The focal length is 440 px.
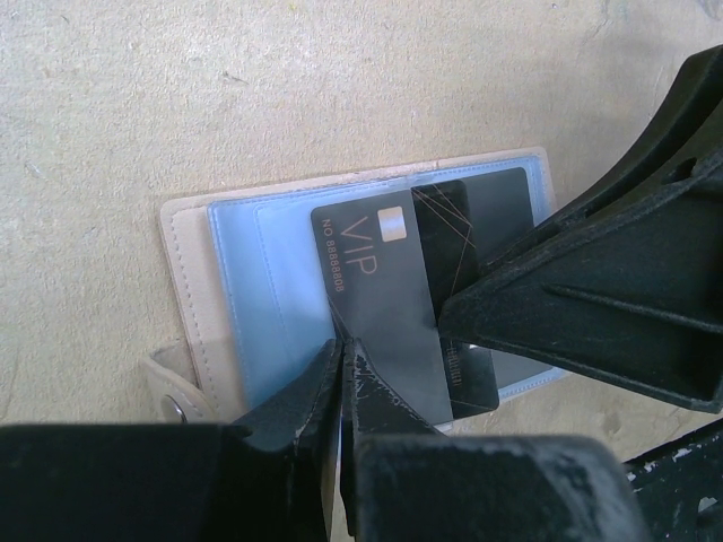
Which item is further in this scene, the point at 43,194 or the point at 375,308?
the point at 375,308

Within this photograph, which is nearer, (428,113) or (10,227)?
(10,227)

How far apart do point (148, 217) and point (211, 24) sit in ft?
0.209

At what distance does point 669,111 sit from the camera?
0.143 m

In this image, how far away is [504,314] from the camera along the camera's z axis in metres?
0.141

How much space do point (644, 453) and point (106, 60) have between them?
11.60 inches

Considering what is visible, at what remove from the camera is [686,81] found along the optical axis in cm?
14.1

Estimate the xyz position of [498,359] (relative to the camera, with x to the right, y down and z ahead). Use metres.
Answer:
(0.055, 0.035, 0.182)

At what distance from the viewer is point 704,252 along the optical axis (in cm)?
12.0

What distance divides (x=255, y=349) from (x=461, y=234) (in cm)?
8.7

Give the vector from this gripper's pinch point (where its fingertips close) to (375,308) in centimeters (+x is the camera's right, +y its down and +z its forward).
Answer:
(1.1, -1.3, 0.8)

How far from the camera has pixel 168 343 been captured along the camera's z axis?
0.134m

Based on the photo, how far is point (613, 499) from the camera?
31mm

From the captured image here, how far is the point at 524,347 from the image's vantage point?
0.141m

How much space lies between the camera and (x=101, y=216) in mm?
126

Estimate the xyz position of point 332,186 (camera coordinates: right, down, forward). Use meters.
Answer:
(-0.012, -0.031, 0.153)

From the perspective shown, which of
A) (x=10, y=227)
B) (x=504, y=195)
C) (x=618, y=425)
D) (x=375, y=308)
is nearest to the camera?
(x=10, y=227)

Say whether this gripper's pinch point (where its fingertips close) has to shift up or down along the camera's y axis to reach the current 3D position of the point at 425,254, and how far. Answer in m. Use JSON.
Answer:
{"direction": "up", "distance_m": 0.032}

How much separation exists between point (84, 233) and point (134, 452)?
0.377ft

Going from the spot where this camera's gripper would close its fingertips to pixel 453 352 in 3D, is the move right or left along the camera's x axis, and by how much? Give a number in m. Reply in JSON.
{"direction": "right", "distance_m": 0.041}

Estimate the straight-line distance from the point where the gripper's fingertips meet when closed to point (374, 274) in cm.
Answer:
2.8

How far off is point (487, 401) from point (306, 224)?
10.3cm

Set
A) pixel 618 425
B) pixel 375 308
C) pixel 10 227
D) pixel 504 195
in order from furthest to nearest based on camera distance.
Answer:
pixel 618 425 → pixel 504 195 → pixel 375 308 → pixel 10 227

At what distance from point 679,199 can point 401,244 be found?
84mm

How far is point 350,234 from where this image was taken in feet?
0.501

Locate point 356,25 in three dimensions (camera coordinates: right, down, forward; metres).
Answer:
(-0.004, -0.089, 0.156)
